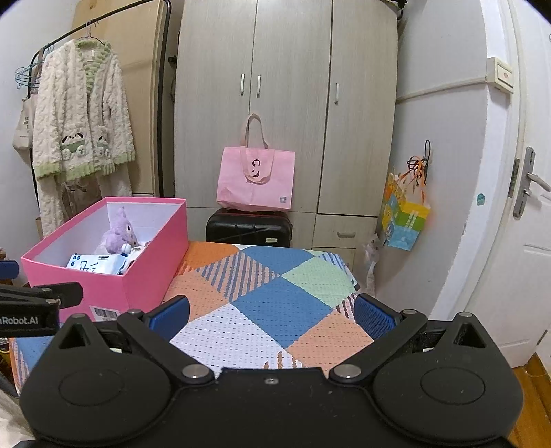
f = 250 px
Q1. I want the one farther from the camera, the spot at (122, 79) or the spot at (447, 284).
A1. The spot at (122, 79).

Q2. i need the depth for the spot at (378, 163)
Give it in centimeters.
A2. 115.8 centimetres.

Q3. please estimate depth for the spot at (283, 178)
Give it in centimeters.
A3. 105.5 centimetres.

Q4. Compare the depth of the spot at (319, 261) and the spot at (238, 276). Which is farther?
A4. The spot at (319, 261).

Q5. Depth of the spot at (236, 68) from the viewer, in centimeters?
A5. 95.3 centimetres.

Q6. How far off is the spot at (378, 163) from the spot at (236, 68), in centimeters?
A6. 81.4 centimetres.

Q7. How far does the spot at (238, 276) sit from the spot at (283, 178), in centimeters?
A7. 68.0 centimetres.

